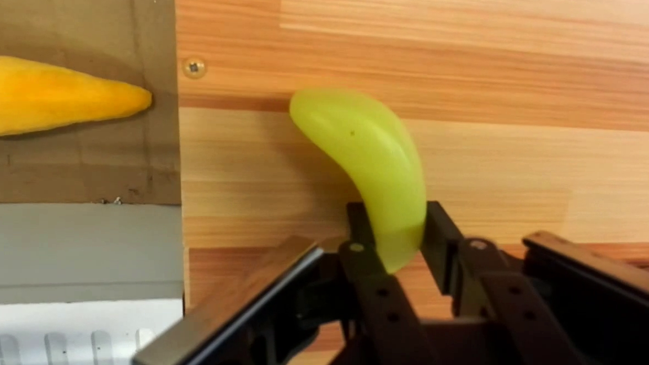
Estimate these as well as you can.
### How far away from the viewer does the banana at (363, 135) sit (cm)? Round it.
14 cm or so.

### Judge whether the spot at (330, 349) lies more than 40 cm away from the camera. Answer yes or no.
no

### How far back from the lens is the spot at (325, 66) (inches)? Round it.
The camera is 6 in from the spot at (325, 66).

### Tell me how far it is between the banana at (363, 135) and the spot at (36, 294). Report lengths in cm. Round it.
It comes to 15 cm.

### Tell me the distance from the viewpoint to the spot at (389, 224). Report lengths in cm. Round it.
About 15 cm.

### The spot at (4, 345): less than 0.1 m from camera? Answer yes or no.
no

